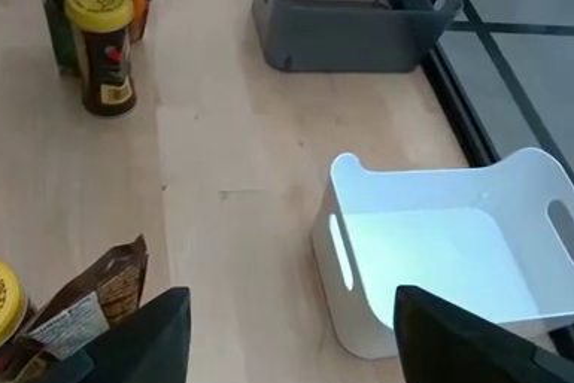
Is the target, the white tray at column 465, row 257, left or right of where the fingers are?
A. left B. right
B
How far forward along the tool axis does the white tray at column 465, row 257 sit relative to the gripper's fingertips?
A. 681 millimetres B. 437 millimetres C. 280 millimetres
C
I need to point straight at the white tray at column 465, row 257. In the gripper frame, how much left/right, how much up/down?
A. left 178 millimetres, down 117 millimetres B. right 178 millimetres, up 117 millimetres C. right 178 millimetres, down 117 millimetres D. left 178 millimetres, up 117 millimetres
C
